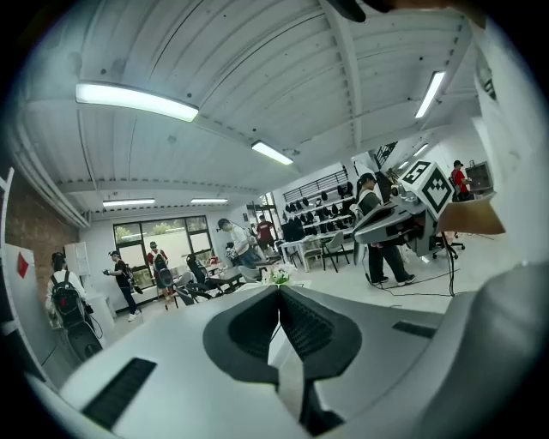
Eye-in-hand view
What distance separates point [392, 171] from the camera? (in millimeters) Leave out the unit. 5056
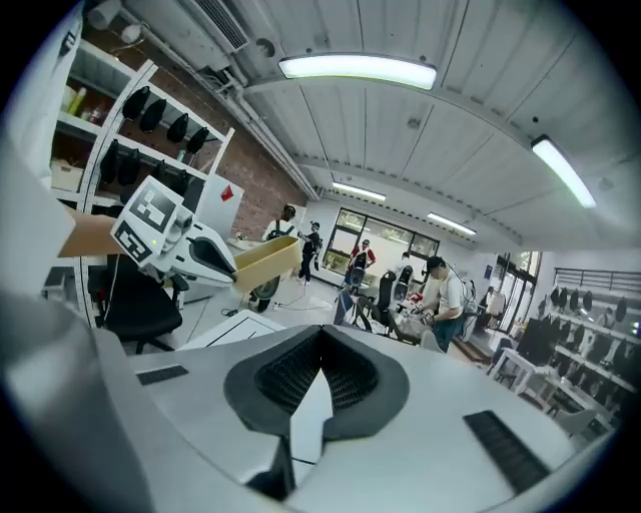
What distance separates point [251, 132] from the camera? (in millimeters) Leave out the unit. 1921
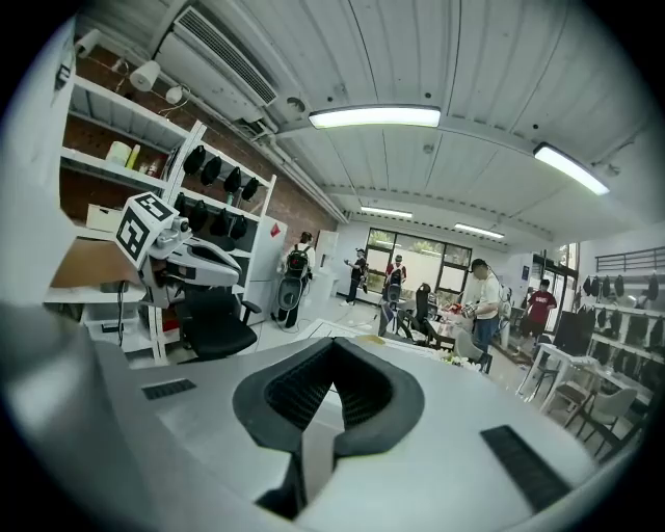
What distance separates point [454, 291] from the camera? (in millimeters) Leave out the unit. 4347
